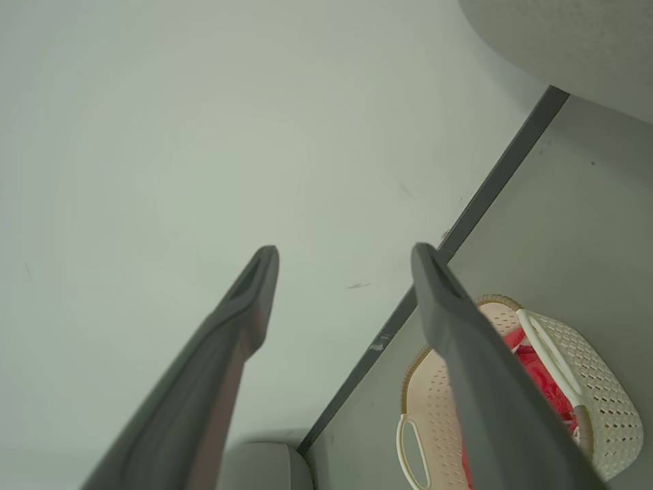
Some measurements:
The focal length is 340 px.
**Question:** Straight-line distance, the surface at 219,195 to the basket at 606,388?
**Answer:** 589 mm

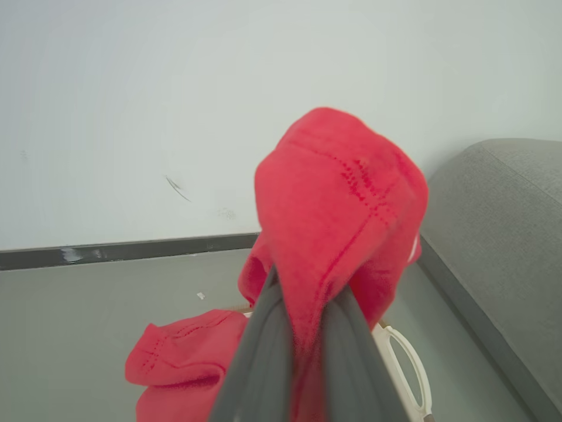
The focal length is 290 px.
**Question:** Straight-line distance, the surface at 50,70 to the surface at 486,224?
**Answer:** 684 mm

